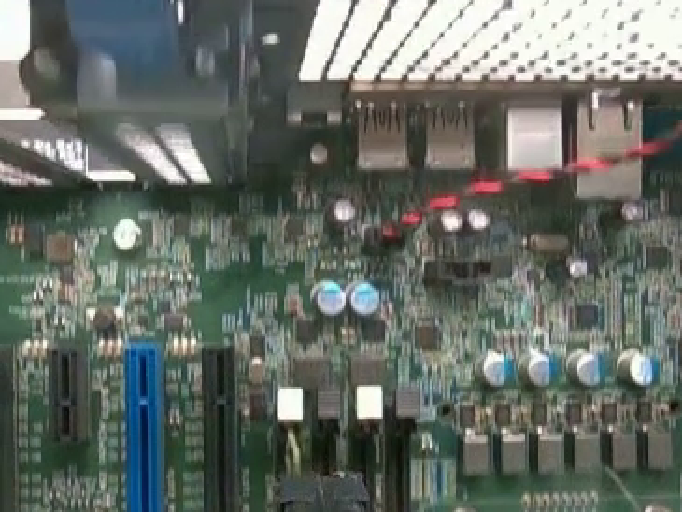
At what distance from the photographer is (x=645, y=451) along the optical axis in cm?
21.3

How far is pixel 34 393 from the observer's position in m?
0.196

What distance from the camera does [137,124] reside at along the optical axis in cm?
10.3

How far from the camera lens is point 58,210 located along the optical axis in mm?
197

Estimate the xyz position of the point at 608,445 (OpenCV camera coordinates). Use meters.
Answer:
(0.074, 0.053, 0.213)

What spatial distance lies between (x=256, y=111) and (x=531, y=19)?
0.242 feet

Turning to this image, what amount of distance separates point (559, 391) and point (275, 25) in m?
0.139

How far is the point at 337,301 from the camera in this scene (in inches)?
7.83

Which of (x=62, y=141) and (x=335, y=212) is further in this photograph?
(x=335, y=212)

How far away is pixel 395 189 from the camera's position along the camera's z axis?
0.207m

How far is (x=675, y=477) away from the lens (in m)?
0.219

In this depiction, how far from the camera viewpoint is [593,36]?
14.1 centimetres

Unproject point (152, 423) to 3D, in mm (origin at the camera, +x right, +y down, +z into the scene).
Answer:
(-50, 45, 194)

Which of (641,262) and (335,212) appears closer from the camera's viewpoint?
(335,212)

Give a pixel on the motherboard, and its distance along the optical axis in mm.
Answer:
(56,277), 197 mm

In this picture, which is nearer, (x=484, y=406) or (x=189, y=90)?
(x=189, y=90)

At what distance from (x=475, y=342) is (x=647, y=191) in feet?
0.217

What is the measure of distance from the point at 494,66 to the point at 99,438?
14.0 centimetres
